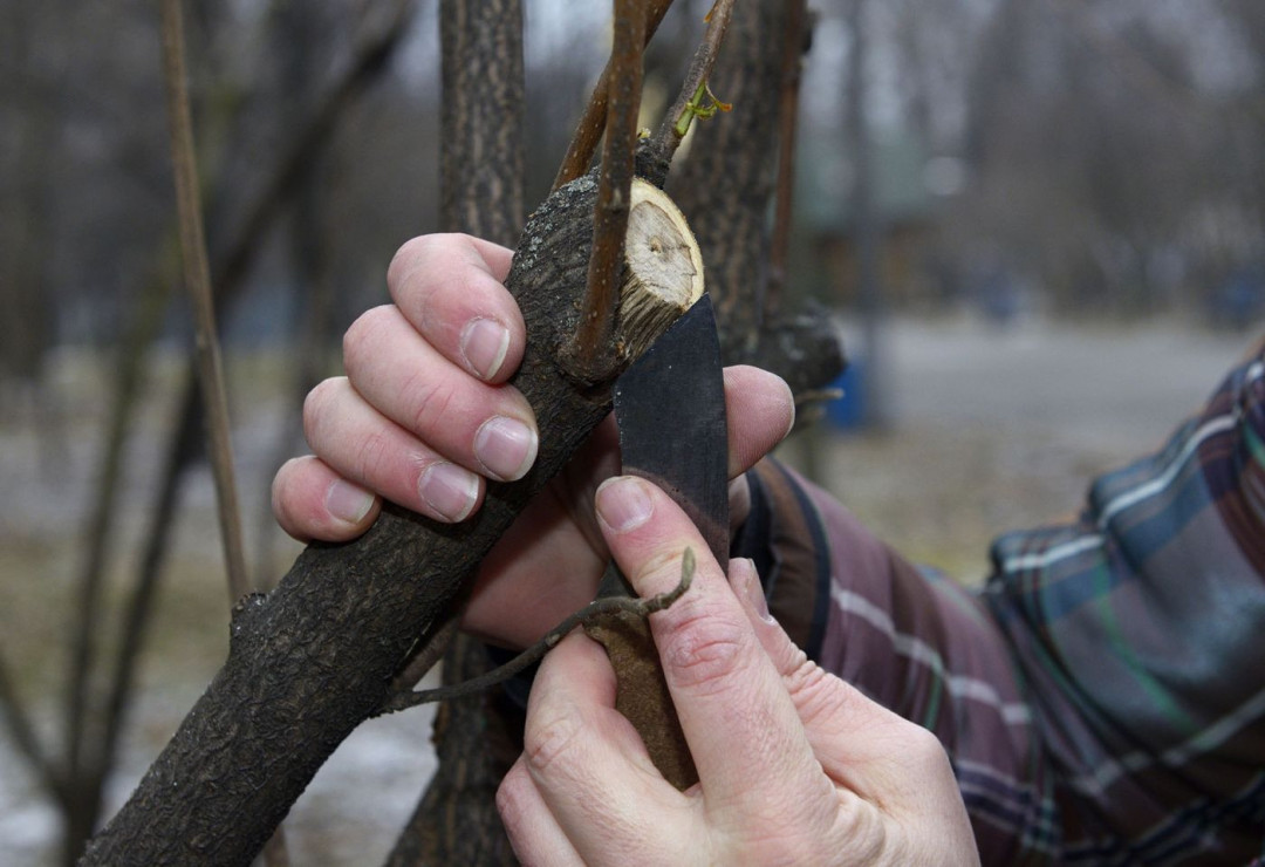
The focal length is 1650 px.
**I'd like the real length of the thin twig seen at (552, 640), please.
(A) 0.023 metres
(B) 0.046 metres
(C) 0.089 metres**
(C)

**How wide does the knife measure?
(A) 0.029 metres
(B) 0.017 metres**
(A)

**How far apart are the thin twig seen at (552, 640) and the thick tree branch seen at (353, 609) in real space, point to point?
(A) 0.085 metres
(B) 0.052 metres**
(B)

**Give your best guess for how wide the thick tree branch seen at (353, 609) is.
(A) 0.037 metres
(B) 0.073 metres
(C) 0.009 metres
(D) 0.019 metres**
(A)

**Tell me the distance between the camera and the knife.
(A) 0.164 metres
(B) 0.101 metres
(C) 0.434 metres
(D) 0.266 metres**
(C)

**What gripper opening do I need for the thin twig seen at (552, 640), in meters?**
0.004 metres.

